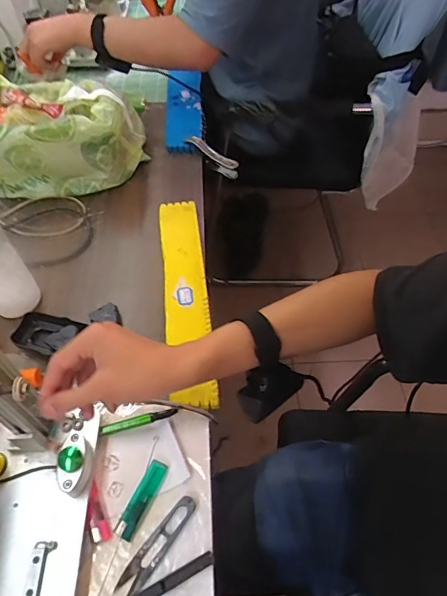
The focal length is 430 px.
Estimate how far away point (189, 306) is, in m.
0.588
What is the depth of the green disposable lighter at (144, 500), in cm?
44.9
